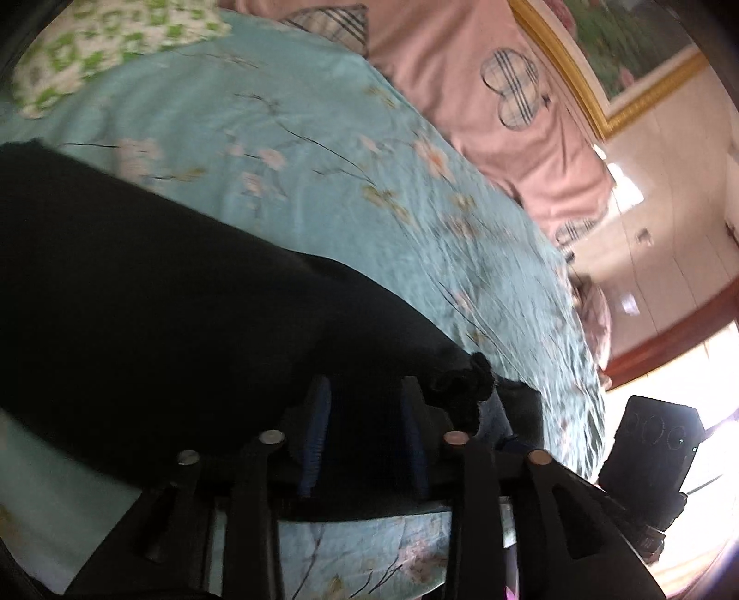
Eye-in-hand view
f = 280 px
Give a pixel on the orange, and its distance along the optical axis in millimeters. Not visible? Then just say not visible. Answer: not visible
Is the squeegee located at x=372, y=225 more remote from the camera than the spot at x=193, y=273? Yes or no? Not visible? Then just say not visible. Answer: not visible
